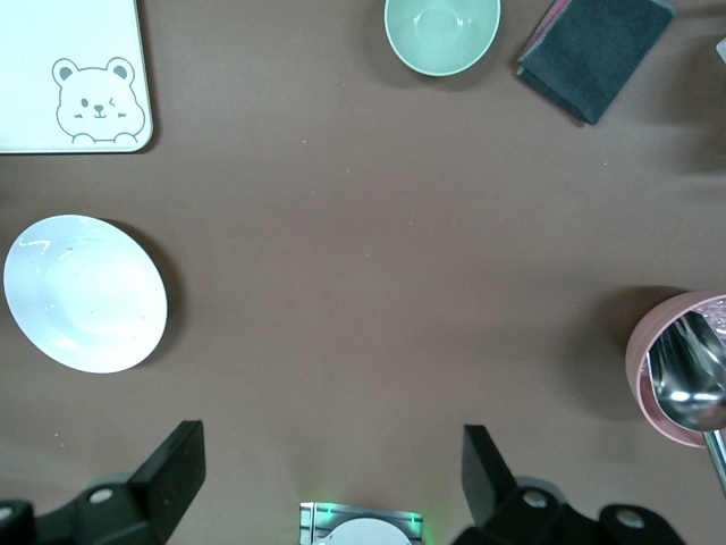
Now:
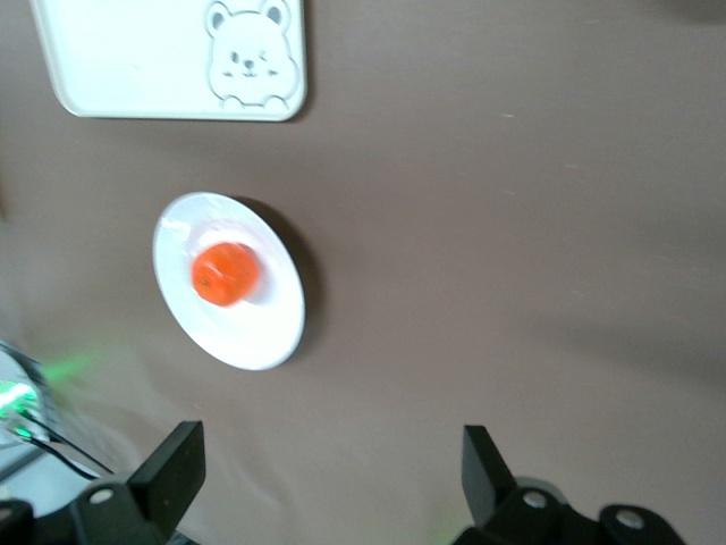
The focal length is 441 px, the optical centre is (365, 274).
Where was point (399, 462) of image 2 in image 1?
[263, 425]
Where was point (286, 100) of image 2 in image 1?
[135, 136]
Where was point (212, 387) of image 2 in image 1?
[72, 409]
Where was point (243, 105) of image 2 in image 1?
[94, 140]
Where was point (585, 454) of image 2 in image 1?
[393, 372]
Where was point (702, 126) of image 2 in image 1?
[412, 144]
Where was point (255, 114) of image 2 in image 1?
[106, 147]
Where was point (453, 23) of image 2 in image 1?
[259, 82]
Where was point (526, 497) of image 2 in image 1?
on the gripper
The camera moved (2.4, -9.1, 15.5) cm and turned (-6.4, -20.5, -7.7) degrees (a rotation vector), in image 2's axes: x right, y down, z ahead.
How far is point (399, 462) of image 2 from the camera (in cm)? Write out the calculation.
Match in image 1: (263, 425)
Lens distortion: small
Without the rotation = (263, 425) rotated by (6.4, 20.5, 7.7) degrees = (408, 365)
Shift in y = 365 − 462 = -97 px
Pixels from centre = 365 − 274 = 91 px
Depth = (focal length × move down − pixels from centre × move ahead) / shift = (441 × (-9.1) − 91 × 15.5) / (-97) = (-4013.1 − 1410.5) / (-97) = -5423.6 / (-97) = 55.9 cm
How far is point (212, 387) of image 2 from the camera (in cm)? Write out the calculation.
Match in image 1: (72, 409)
Lens distortion: small
Without the rotation = (72, 409) rotated by (6.4, 20.5, 7.7) degrees = (256, 317)
Shift in y = 317 − 387 = -70 px
Pixels from centre = 317 − 274 = 43 px
Depth = (focal length × move down − pixels from centre × move ahead) / shift = (441 × (-9.1) − 43 × 15.5) / (-70) = (-4013.1 − 666.5) / (-70) = -4679.6 / (-70) = 66.9 cm
